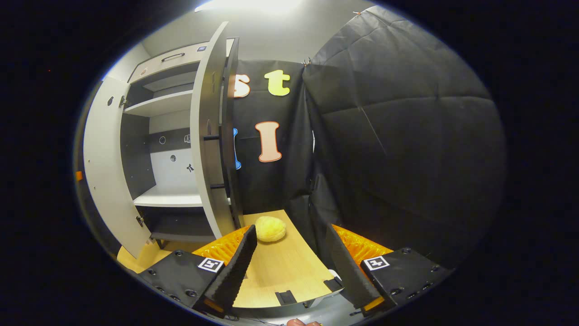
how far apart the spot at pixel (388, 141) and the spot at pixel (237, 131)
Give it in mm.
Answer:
827 mm.
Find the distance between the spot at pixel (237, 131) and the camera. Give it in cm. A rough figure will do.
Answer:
86 cm.
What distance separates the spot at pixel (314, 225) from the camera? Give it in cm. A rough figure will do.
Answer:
107 cm.
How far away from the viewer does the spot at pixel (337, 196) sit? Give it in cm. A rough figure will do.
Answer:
87 cm.
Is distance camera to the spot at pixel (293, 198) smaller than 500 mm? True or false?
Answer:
False.
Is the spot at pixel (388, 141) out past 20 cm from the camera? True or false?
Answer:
True.
